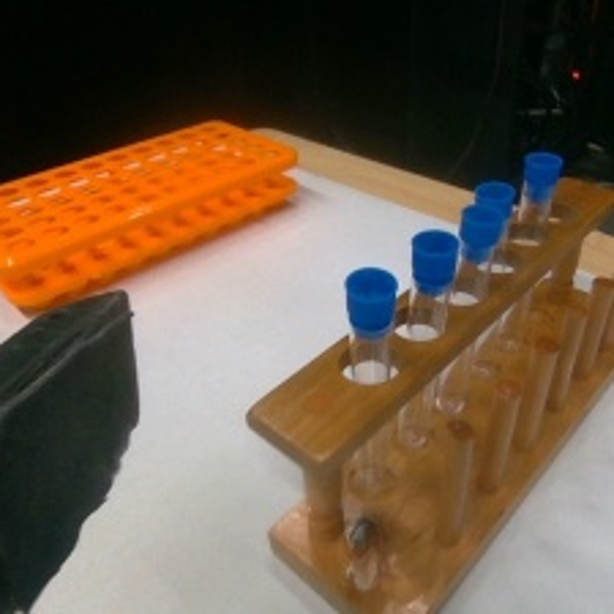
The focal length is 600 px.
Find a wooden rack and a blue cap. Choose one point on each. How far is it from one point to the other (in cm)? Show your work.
Wooden rack: at (317, 416), depth: about 19.3 cm
Blue cap: at (372, 285), depth: about 19.2 cm
Difference across the image: about 4.6 cm
Depth difference = 19.3 - 19.2 = 0.1 cm
Total distance = sqrt(difference across the image^2 + depth difference^2) = sqrt(4.6^2 + 0.1^2) = 4.6 cm
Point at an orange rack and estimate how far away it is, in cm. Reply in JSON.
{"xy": [58, 230], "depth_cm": 39.2}
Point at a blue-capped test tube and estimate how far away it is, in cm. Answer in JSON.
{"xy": [544, 162], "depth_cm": 27.4}
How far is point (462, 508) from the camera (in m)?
0.219
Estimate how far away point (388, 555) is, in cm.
22.6
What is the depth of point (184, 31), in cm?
110.4
